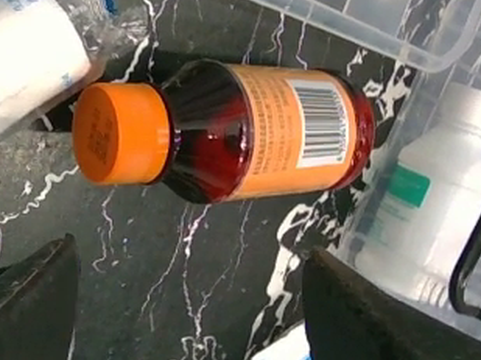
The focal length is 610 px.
Operator: Say which is nearer to the lens: the orange-capped vial at x=228, y=130 or the white bottle at x=442, y=180.
Robot: orange-capped vial
Operator: Before I do anything, I need to know how wide the orange-capped vial at x=228, y=130 is. Measure in centimeters. Roughly is fine. Digits only.
Robot: 4
Operator: distance from the white bottle at x=442, y=180 to the orange-capped vial at x=228, y=130? Measure in centimeters. Roughly is fine. Digits only.
Robot: 14
